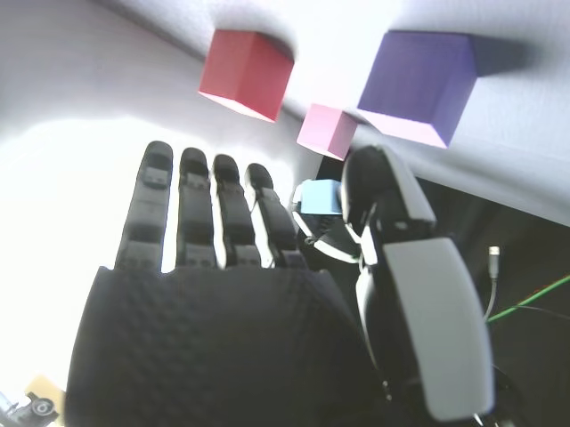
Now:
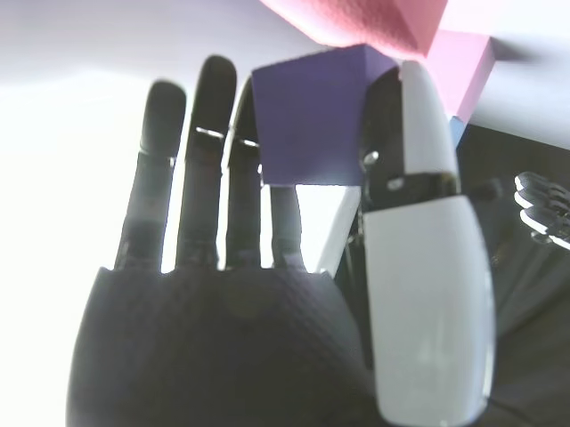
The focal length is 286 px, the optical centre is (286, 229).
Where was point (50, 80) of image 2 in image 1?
[98, 114]
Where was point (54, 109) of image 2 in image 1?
[97, 128]
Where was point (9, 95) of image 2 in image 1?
[77, 119]
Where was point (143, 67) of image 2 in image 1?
[146, 111]
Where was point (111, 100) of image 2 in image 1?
[127, 127]
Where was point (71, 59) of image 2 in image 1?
[110, 104]
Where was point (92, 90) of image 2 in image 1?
[118, 121]
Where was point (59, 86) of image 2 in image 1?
[102, 117]
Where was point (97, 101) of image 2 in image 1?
[119, 127]
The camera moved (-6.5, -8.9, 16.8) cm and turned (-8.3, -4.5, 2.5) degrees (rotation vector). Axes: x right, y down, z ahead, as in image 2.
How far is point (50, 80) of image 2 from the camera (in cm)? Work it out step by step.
In image 1: (98, 114)
Lens distortion: too large to triangulate
Depth ≈ 17.1 cm
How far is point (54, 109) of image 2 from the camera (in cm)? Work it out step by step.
In image 1: (97, 128)
Lens distortion: too large to triangulate
Depth ≈ 18.0 cm
